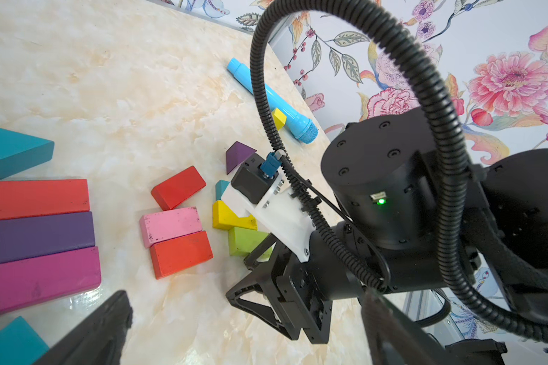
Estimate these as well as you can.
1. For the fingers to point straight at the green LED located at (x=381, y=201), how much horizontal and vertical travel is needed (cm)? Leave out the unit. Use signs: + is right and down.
(7.1, -1.6)
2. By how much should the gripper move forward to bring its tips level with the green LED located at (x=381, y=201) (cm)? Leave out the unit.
4.4
